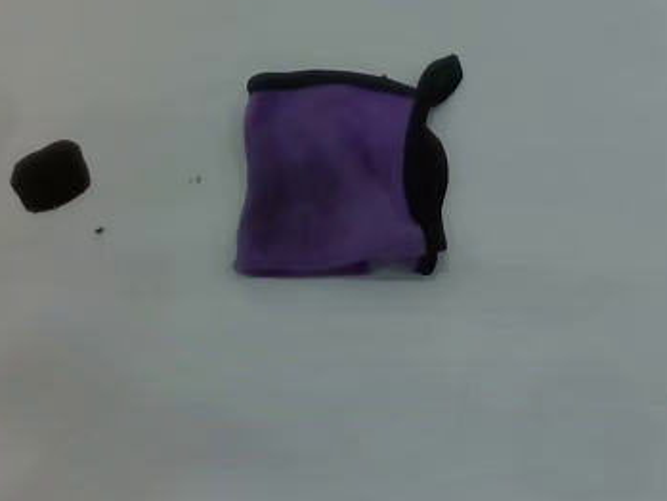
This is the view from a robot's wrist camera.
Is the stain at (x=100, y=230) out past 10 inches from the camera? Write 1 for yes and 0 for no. 1
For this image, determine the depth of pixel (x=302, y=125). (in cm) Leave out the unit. 60.6
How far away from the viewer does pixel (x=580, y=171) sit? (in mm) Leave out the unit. 593
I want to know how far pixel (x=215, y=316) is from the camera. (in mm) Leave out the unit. 561
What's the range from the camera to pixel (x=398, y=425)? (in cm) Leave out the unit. 52.1
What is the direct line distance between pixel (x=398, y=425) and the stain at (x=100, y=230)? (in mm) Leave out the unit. 185
